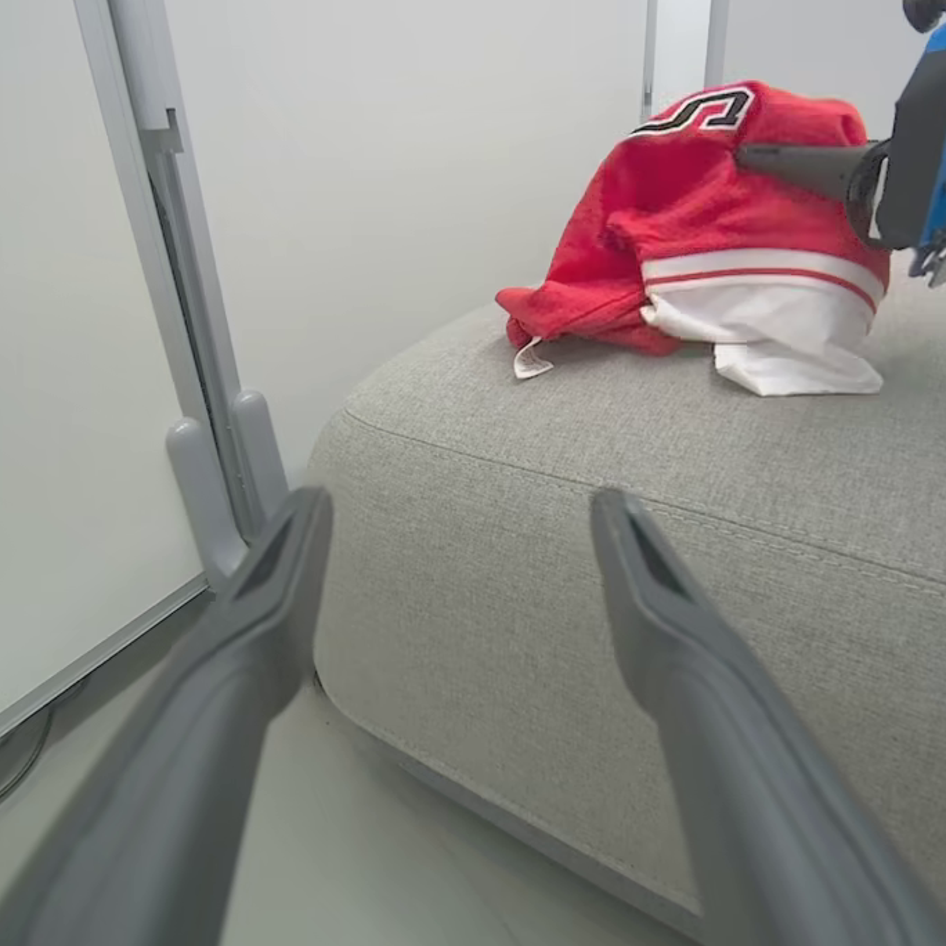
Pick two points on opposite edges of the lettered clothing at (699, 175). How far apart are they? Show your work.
True span: about 13.6 cm
Edge pixels: (689, 340), (705, 87)
Span in pixels = sqrt((705 - 689)^2 + (340 - 87)^2) = 254 px
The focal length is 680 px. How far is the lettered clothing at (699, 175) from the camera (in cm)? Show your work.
Depth = focal length * true span / span in pixels = 680 * 13.6 / 254 = 36.4 cm
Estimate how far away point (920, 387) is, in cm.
31.9
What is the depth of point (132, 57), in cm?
52.8
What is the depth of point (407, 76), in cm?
78.5
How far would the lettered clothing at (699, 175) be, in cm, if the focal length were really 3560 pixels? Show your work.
Depth = focal length * true span / span in pixels = 3560 * 13.6 / 254 = 190.6 cm
